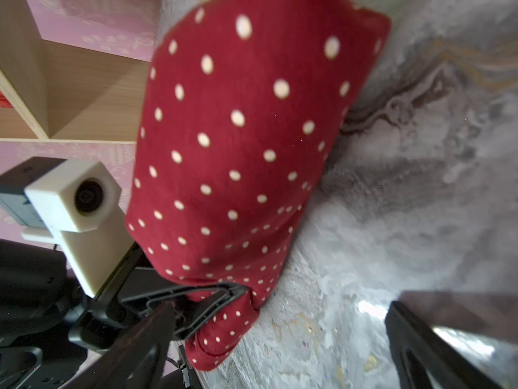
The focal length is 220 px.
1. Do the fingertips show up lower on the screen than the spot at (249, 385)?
no
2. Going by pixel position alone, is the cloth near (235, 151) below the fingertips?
no
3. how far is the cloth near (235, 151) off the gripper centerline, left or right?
left 1.3 centimetres
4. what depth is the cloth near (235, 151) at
around 6.3 centimetres
